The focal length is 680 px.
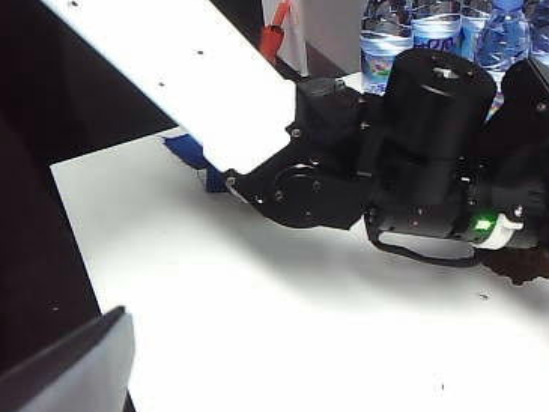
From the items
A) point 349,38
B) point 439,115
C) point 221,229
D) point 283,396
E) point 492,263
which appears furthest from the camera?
point 349,38

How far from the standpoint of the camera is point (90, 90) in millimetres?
2786

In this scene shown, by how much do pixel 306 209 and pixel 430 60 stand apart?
122mm

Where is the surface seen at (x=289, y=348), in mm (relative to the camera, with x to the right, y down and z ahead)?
(13, 115, 570)

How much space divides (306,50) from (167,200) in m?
2.001

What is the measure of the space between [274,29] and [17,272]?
49.71 inches

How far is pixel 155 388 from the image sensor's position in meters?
0.553

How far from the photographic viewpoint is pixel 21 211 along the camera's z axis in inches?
85.48

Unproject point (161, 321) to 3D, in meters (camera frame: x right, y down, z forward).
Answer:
(-0.095, 0.097, 0.606)

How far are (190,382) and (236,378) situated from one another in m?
0.036

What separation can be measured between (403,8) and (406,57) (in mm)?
486

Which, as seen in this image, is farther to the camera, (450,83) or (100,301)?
(100,301)

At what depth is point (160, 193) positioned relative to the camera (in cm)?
75.3

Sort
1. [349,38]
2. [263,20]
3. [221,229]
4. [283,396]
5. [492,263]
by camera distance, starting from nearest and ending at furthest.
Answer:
[283,396]
[492,263]
[221,229]
[349,38]
[263,20]

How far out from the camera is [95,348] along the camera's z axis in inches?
3.82

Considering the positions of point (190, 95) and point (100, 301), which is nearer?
point (190, 95)

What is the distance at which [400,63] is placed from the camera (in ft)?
1.285

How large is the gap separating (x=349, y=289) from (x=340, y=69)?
192.4cm

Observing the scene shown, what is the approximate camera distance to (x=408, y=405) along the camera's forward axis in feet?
1.690

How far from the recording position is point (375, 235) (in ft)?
1.513

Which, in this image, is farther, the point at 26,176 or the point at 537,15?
the point at 26,176

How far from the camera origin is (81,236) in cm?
70.6

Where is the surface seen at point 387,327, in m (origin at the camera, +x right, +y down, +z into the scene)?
(0.094, 0.101, 0.577)
